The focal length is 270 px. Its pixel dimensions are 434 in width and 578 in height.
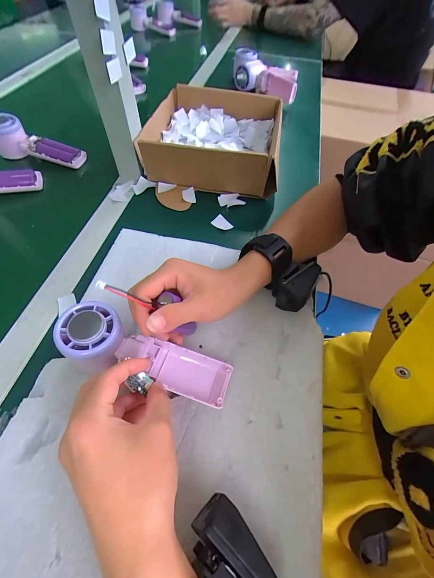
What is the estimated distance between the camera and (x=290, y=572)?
0.20 metres

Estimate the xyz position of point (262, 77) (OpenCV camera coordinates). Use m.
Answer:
(0.109, -0.510, 0.643)

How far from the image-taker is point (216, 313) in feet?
0.84

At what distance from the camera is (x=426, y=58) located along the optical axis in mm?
1080

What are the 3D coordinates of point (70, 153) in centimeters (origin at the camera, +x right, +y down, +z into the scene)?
(-25.3, -23.5, 46.4)

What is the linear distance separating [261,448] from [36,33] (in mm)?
1353

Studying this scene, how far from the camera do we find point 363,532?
0.30 metres

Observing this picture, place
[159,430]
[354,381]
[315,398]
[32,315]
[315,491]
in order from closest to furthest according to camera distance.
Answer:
[159,430] → [315,491] → [315,398] → [32,315] → [354,381]

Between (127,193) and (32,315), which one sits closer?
(32,315)

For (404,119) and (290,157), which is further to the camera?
(404,119)

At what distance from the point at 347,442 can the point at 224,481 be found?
0.21 meters

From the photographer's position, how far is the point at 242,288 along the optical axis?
0.27m

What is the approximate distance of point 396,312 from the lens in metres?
0.28

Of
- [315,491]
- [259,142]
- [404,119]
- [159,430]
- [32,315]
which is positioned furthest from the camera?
[404,119]

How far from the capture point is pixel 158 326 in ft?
0.69

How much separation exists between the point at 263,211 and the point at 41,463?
403mm

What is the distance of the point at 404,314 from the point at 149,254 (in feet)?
0.99

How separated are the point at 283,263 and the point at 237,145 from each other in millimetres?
299

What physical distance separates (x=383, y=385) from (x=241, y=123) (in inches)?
19.72

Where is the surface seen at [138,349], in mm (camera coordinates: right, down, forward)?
(-77, 59, 261)

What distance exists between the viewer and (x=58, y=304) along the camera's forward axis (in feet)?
1.05

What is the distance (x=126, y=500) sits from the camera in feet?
0.50

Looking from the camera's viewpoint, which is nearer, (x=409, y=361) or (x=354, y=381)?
(x=409, y=361)
